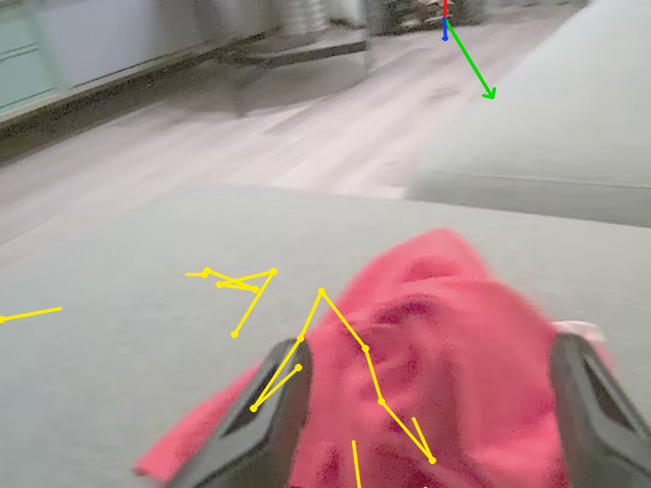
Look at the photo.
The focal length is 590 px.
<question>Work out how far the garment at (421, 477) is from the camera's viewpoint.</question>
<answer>In this image, the depth of the garment at (421, 477) is roughly 0.19m.</answer>
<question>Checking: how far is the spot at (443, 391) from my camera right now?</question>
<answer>From the lens, the spot at (443, 391) is about 0.17m away.</answer>
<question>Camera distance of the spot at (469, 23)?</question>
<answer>Relative to the camera, the spot at (469, 23) sits at a depth of 3.30m.</answer>
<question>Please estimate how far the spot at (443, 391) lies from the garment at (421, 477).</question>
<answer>distance from the spot at (443, 391) to the garment at (421, 477) is roughly 0.04m</answer>
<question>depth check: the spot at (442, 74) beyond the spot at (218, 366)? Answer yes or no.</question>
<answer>Yes.</answer>
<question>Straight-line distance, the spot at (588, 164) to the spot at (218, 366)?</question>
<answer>A straight line from the spot at (588, 164) to the spot at (218, 366) would be 0.45m long.</answer>
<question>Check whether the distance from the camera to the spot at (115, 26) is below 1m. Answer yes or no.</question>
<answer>No.</answer>
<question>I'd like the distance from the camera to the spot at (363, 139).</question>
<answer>The spot at (363, 139) is at a depth of 1.88m.</answer>
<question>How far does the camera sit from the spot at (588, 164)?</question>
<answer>Seen from the camera, the spot at (588, 164) lies at a depth of 0.60m.</answer>
